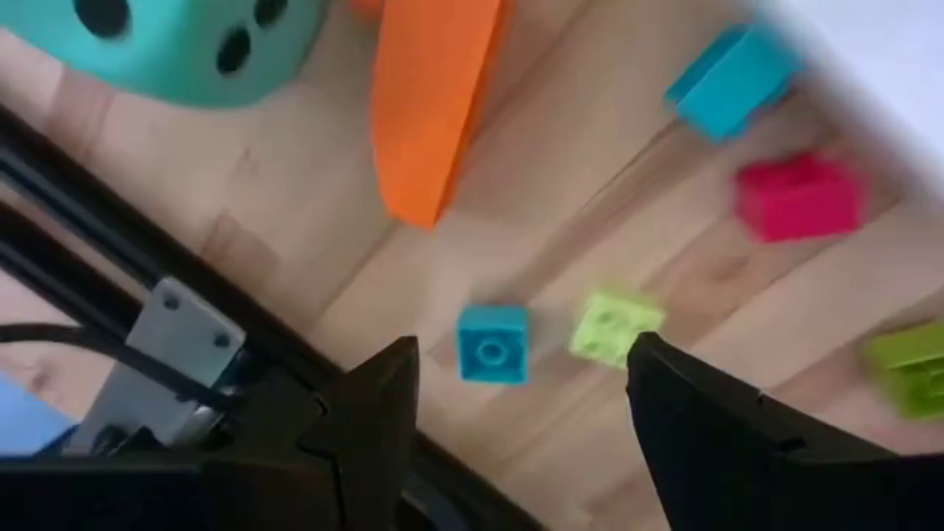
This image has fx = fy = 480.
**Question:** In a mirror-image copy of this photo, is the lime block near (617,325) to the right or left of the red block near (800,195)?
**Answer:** right

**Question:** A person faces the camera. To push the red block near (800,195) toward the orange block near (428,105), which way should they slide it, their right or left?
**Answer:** right

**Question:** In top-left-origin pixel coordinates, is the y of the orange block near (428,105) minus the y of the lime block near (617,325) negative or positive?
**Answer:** negative

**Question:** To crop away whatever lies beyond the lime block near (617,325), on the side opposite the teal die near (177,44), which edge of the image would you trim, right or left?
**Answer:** right

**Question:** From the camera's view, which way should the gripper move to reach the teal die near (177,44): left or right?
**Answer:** left

